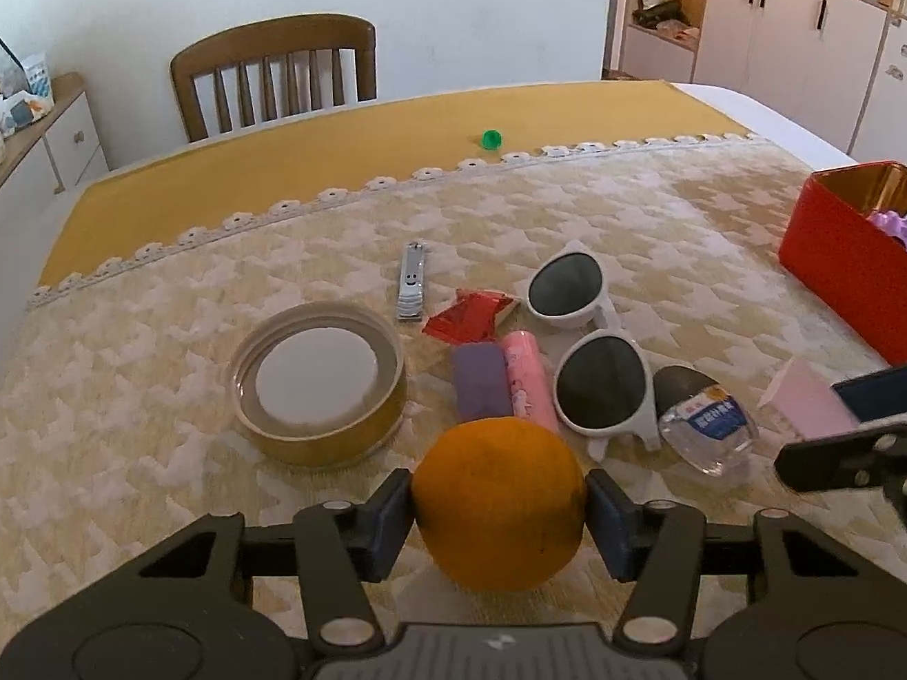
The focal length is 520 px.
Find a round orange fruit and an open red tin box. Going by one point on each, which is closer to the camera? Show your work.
Round orange fruit: pixel (498, 501), depth ≈ 12.5 cm
Open red tin box: pixel (870, 270), depth ≈ 23.9 cm
Depths: 12.5 < 23.9
Closer: round orange fruit
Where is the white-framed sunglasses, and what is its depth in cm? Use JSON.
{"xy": [595, 346], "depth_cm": 21.9}
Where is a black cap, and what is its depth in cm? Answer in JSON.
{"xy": [681, 386], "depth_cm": 21.0}
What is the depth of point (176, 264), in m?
0.282
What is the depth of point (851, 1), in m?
1.301
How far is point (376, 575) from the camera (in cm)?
10.0
